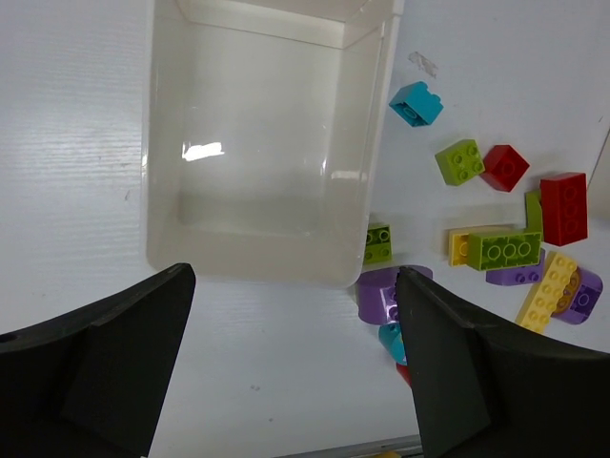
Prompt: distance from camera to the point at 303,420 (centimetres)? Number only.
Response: 38.2

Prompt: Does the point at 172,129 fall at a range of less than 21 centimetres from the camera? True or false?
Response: False.

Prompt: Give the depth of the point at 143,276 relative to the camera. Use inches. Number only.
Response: 12.6

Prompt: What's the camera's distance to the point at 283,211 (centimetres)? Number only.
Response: 33.1

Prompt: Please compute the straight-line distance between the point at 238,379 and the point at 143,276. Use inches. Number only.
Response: 5.2

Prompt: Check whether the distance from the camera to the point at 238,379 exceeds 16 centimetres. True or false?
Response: True.

